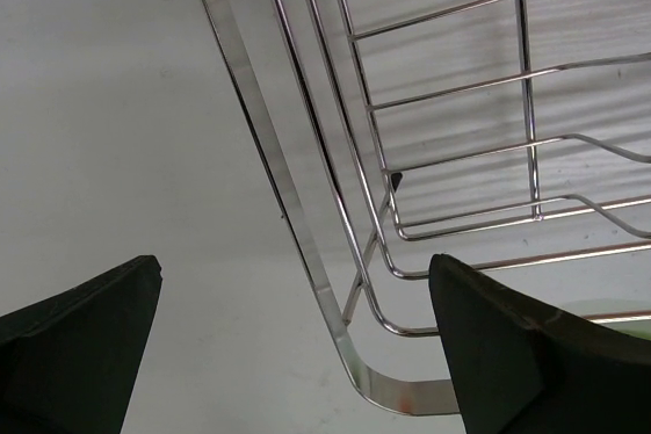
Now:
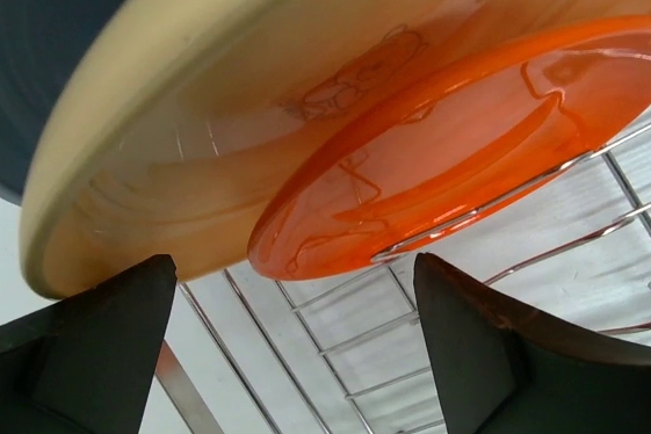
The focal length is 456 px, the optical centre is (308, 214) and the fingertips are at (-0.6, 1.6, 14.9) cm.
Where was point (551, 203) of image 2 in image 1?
out of view
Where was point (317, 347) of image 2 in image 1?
[346, 30]
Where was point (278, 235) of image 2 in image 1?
out of view
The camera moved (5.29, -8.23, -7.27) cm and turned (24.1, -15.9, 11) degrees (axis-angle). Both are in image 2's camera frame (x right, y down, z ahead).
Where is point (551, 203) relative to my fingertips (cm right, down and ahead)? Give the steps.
Match in image 1: out of view, so can't triangulate
Depth by eye ≈ 22.2 cm
Right of the camera ≈ 12.0 cm
Down from the camera ≈ -0.5 cm
Offset = (right, down, depth) - fingertips = (12.0, -0.5, 22.2) - (-0.6, 1.6, 14.9) = (12.6, -2.1, 7.3) cm
Between the fingers? no
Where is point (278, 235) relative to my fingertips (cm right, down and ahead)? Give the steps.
Match in image 1: out of view, so can't triangulate
Depth by eye ≈ 14.2 cm
Right of the camera = (x - centre x) × depth / focal length = (278 - 308) × 14.2 / 456 = -0.9 cm
Down from the camera = (y - centre y) × depth / focal length = (235 - 214) × 14.2 / 456 = 0.7 cm
Offset = (right, down, depth) - fingertips = (-0.9, 0.7, 14.2) - (-0.6, 1.6, 14.9) = (-0.3, -0.9, -0.7) cm
Between the fingers? maybe
